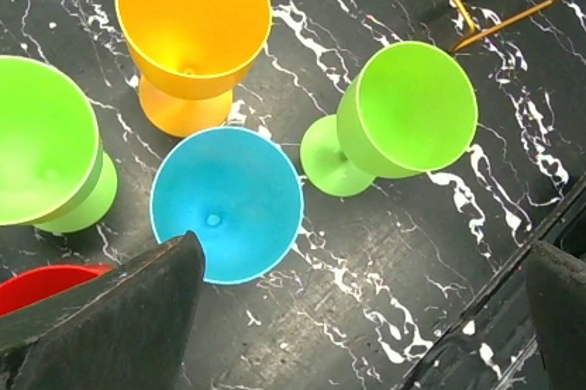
Going left to right through the image, is the red cup located at x=26, y=289 the first of the red cup located at x=26, y=289 and the green cup located at x=403, y=123 you would count?
=> yes
Which would a vertical shutter slit moving right-to-left across the frame expose first, the red cup located at x=26, y=289 or the green cup located at x=403, y=123?
=> the green cup
If depth keying removed only the more distant of the red cup located at x=26, y=289 and the green cup located at x=403, y=123, would the green cup located at x=403, y=123 stay in the picture?
=> no
Which of the gripper's sides, right or left, faces away from the blue cup located at x=228, y=186 from the wrist camera's view?
=> right
Sorting items by how far they are from the camera, farthest first, does the red cup located at x=26, y=289 come after the green cup located at x=403, y=123?
=> yes
